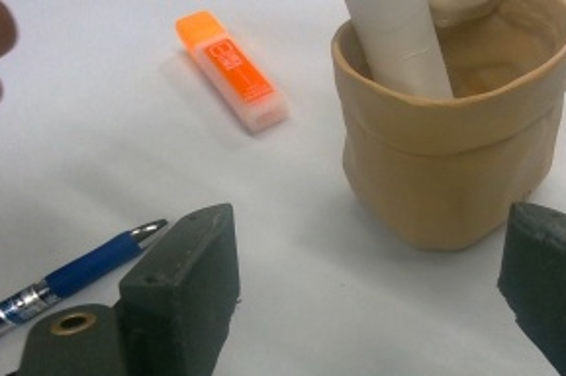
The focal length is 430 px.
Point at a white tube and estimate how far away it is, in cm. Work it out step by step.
Position in the image: (390, 22)
Endpoints: (367, 58), (436, 39)
Span in the image = sqrt((436 - 367)**2 + (58 - 39)**2) = 72 px
True span ~ 2.3 cm
Distance from the camera = focal length * true span / span in the image = 430 * 2.3 / 72 = 13.7 cm
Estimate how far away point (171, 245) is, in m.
0.082
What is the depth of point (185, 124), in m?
0.244
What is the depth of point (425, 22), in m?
0.131
